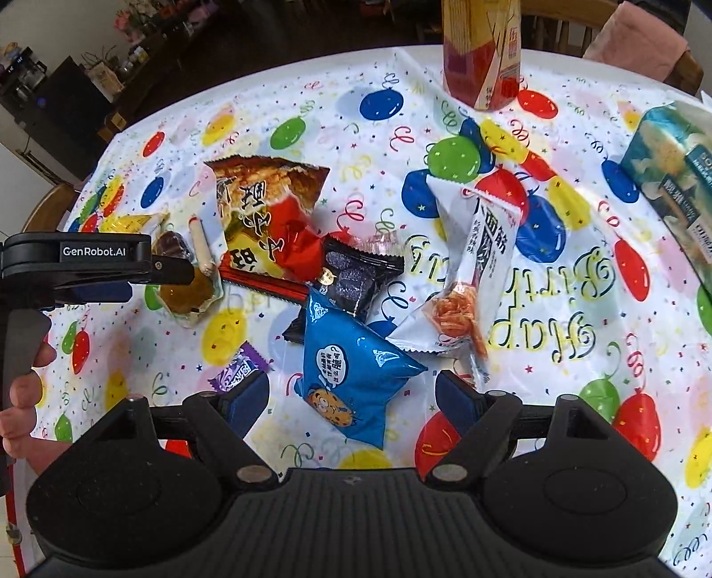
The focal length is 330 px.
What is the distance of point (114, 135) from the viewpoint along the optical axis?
1.567 meters

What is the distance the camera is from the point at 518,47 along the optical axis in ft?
0.638

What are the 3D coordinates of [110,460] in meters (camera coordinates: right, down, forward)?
(-0.050, 0.034, 0.049)

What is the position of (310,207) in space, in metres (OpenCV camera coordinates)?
(-0.027, -0.056, 0.207)

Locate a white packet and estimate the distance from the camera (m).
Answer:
(467,276), 0.155 m

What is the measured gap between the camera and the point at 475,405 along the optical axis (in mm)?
95

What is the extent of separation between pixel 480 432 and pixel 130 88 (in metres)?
2.835

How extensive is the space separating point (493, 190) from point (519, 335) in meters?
0.110

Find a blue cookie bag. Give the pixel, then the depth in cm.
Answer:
(352, 374), 15.2 cm

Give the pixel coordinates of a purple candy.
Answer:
(238, 371)

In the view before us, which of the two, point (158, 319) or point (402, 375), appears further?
point (158, 319)

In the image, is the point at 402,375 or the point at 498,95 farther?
the point at 498,95

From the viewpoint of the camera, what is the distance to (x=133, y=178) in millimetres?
357

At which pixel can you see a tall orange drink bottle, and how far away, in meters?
(483, 49), 0.194 meters

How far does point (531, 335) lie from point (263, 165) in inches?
7.92

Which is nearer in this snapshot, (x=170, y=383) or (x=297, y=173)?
(x=297, y=173)

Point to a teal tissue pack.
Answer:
(677, 178)

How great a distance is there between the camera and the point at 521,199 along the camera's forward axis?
21.3cm

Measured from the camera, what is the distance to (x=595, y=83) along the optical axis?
241mm

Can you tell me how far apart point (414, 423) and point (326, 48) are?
212.0 cm

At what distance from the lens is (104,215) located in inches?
13.74

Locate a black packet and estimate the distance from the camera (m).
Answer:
(354, 278), 0.197 m

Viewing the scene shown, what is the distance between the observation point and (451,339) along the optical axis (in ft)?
0.531
